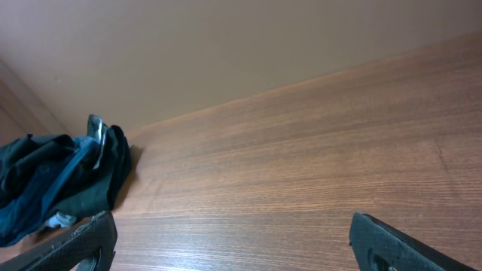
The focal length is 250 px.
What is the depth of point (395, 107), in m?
0.380
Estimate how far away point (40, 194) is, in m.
0.478
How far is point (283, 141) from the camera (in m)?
0.430
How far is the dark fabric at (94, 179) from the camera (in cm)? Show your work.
Physical size ≈ 9.4 cm
Endpoints: (79, 168), (116, 196)
Size in pixels = √((116 − 79)² + (196 − 168)²) = 46 px
Distance = focal length × physical size / size in pixels = 250 × 9.4 / 46 = 51.1 cm
